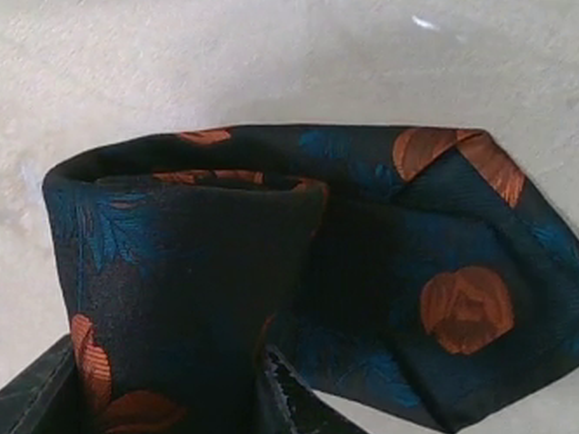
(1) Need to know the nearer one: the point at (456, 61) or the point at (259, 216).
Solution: The point at (259, 216).
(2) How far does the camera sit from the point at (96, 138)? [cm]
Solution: 21.1 cm.
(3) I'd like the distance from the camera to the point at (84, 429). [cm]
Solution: 11.6 cm.
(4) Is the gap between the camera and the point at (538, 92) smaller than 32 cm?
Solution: Yes.
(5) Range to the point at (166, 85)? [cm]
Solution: 19.6 cm.
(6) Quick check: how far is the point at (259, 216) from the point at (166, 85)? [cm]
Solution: 9.2 cm.
